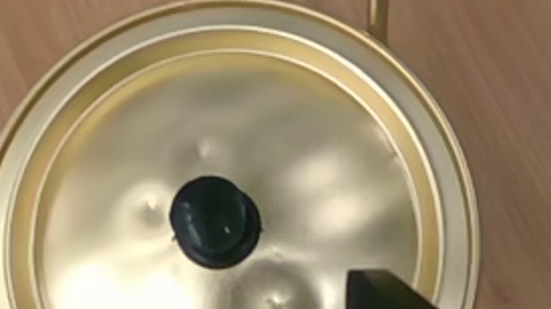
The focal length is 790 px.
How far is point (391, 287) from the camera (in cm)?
10.7
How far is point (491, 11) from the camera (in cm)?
35.0
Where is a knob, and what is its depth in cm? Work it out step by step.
Position in the image: (214, 217)
Edge pixels: (180, 189), (247, 255)
Size in the image = √((247 − 180)² + (255 − 189)²) = 94 px
Physical size ≈ 3.0 cm
Distance = focal length × physical size / size in the image = 790 × 3.0 / 94 = 25.2 cm
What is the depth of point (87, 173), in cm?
28.3
